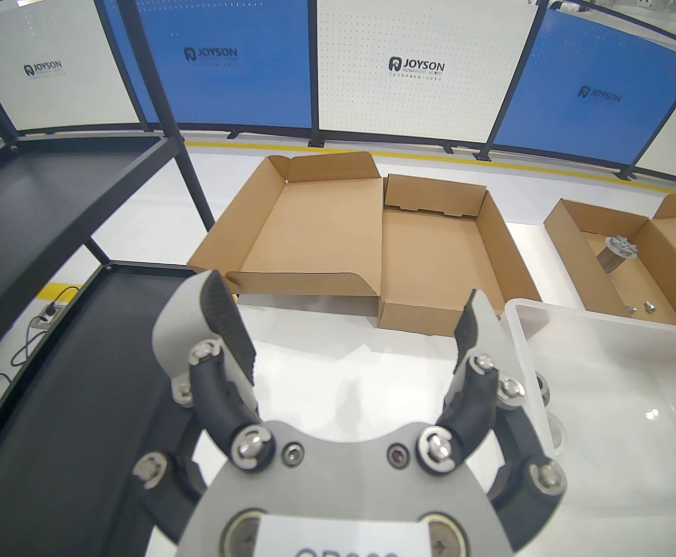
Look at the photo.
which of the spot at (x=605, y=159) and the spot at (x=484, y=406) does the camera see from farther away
The spot at (x=605, y=159).

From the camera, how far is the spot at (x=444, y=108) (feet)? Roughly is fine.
6 ft.

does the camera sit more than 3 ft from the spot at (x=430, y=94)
Yes.

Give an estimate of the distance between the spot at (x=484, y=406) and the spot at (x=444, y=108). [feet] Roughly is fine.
8 ft.

